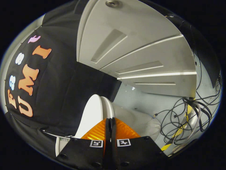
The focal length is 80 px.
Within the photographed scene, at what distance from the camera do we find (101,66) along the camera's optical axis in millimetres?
348

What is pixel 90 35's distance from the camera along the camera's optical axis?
0.454 ft

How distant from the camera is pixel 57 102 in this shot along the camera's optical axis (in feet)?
2.892

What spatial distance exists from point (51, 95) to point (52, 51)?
2.312 ft

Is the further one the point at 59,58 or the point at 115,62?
the point at 59,58

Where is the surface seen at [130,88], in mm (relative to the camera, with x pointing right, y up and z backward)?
(170, -39, -766)

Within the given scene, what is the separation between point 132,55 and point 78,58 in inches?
11.16

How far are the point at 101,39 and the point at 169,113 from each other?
0.498 meters

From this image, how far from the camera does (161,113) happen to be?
0.379m

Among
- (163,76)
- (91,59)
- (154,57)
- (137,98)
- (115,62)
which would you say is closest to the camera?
(154,57)

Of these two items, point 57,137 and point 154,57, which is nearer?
point 154,57

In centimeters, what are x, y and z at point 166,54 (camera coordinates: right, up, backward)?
(10.2, 6.7, -11.1)

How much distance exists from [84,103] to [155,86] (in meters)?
1.045

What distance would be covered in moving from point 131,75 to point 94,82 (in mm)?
849

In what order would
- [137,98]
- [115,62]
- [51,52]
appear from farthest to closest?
[51,52] → [137,98] → [115,62]

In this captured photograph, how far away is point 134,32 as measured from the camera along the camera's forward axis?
0.305 ft

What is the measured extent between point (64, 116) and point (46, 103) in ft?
1.265

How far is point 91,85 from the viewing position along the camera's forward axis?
1.096m

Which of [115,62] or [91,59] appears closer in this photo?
[115,62]

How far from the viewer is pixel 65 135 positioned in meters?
0.897

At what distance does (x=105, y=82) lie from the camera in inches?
46.70

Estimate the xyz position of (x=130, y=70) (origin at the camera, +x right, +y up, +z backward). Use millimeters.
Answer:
(62, 62, -272)

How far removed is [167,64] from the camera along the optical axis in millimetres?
136
